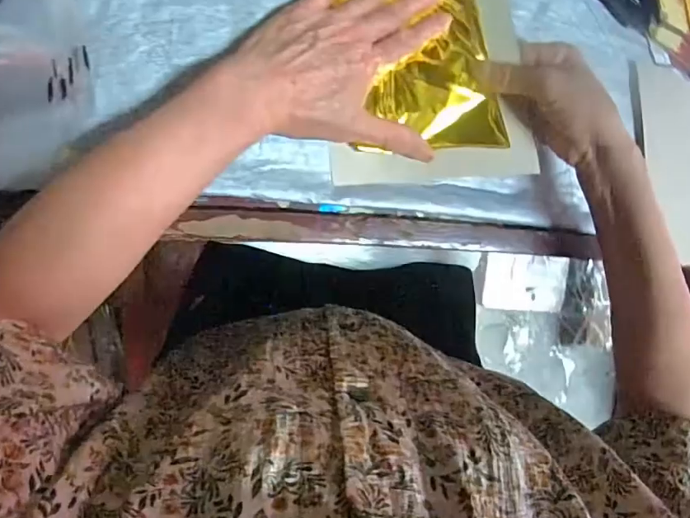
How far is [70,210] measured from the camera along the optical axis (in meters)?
0.254

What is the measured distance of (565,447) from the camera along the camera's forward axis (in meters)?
0.299

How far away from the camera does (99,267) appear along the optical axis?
26.0 centimetres

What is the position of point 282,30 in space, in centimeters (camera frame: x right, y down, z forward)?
(-3.4, -15.6, 32.2)

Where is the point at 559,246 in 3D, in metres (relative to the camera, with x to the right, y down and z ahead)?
(0.190, -0.014, 0.418)

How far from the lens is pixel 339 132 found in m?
0.342

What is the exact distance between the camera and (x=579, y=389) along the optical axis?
1.390m

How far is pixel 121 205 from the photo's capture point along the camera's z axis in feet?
0.869

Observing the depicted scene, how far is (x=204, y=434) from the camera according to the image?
9.62 inches

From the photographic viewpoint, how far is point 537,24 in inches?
15.93

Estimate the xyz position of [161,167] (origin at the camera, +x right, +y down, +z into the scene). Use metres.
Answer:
(-0.104, -0.055, 0.279)

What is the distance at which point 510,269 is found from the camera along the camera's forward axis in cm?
107.1
